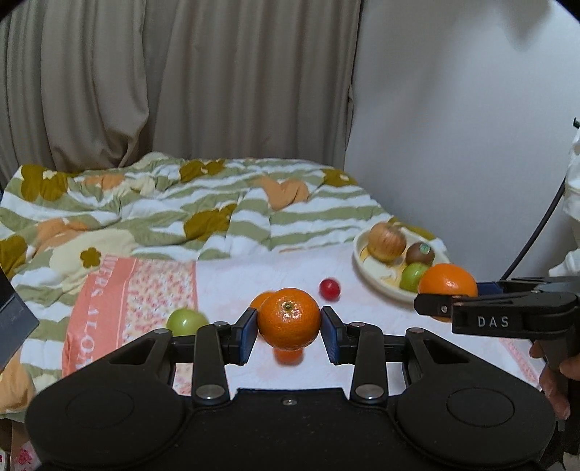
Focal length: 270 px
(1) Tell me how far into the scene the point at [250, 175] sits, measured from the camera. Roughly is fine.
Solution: 1.11 m
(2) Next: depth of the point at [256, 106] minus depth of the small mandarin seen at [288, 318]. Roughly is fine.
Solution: 1.17 m
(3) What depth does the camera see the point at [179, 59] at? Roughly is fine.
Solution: 0.98 m
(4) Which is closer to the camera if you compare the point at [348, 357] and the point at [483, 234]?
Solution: the point at [348, 357]
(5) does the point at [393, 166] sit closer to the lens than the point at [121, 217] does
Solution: no
